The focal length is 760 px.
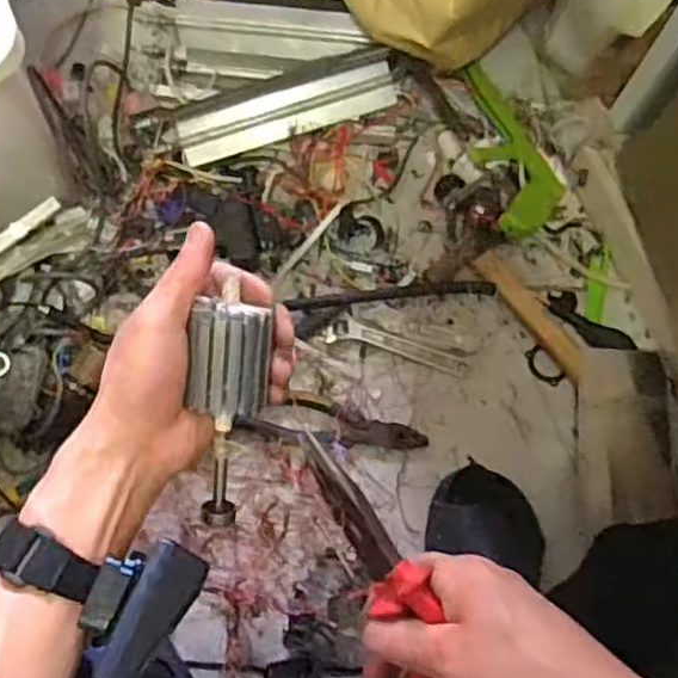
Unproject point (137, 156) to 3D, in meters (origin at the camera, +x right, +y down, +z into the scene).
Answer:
(-0.244, -0.221, 0.900)

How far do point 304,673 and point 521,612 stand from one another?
45.5 cm

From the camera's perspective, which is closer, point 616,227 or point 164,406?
point 164,406

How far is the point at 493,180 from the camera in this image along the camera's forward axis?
0.84 m

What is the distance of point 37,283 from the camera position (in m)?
0.83

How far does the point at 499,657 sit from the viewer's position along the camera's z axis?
13.76 inches

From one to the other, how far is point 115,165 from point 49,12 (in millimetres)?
260

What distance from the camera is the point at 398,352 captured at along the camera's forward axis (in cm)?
84.7

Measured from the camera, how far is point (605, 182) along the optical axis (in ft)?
2.88

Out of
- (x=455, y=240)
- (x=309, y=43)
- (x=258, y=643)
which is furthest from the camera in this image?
(x=309, y=43)

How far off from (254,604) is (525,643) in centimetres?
41.0

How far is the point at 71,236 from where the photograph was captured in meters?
0.84

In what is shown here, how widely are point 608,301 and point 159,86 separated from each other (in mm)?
590

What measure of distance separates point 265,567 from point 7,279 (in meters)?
0.41

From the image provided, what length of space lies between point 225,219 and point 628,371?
47.4 centimetres

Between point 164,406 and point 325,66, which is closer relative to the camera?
point 164,406

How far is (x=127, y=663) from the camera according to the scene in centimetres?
35.4

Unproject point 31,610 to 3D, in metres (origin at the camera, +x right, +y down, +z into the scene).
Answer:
(-0.143, 0.126, 0.358)

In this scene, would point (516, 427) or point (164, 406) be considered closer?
point (164, 406)

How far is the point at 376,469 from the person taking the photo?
2.666 feet

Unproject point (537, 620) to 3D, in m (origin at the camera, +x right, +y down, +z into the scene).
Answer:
(0.091, 0.128, 0.360)

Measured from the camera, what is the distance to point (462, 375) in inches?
33.35

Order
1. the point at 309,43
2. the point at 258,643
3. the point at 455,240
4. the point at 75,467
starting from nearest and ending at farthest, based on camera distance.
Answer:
the point at 75,467
the point at 258,643
the point at 455,240
the point at 309,43
